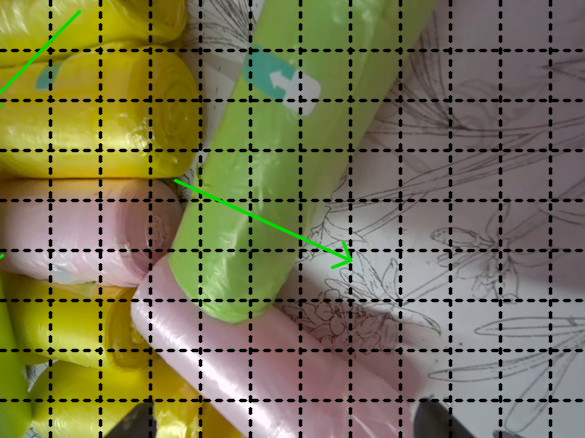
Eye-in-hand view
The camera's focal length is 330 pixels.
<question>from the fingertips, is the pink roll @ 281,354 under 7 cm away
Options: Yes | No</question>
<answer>Yes</answer>
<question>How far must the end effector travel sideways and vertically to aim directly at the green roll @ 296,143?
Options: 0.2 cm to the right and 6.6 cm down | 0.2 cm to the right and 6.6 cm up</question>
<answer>0.2 cm to the right and 6.6 cm up</answer>
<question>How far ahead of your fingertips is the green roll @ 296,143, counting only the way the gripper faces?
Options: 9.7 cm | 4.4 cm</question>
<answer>4.4 cm</answer>
